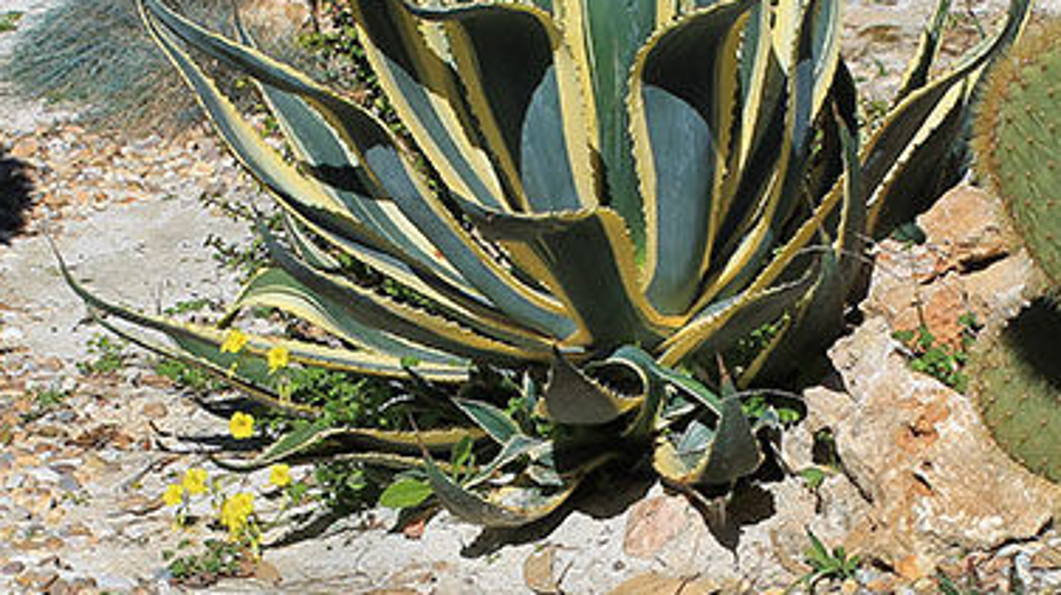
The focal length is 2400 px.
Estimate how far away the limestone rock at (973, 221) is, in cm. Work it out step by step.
Endpoints: (924, 244), (1003, 211)
Real size ≈ 19.1 cm
Size in the image = √((1003 - 924)² + (244 - 211)²) = 86 px
Distance from the camera = focal length × real size / size in the image = 2400 × 19.1 / 86 = 533.0 cm
